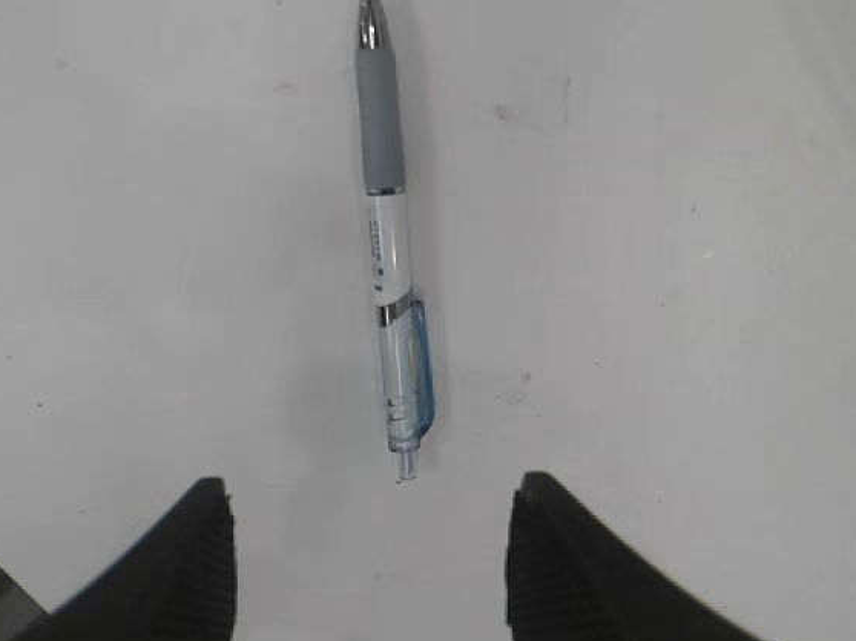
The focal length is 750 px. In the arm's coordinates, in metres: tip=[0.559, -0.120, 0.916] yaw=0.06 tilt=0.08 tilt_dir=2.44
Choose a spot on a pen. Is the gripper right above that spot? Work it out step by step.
Pen: pixel (404, 345)
Where the gripper would land: (382, 286)
Error right in the picture ~ 0.007 m
Error up in the picture ~ -0.019 m
Picture right, in the arm's axes = (cos(yaw), sin(yaw)) = (cos(0.06), sin(0.06)) = (0.998, 0.060)
Picture up, in the arm's axes = (-sin(yaw), cos(yaw)) = (-0.060, 0.998)
Move = error right * picture right + error up * picture up = 0.007 * (0.998, 0.060) + (-0.019) * (-0.060, 0.998) = (0.008, -0.019) m
Goal = tip + move = (0.559, -0.120) + (0.008, -0.019) = (0.567, -0.139) m
Distance to move = sqrt(0.008**2 + (-0.019)**2) = 0.021 m
Lined up (within 0.02 m)? 0.021 >= 0.02, so no
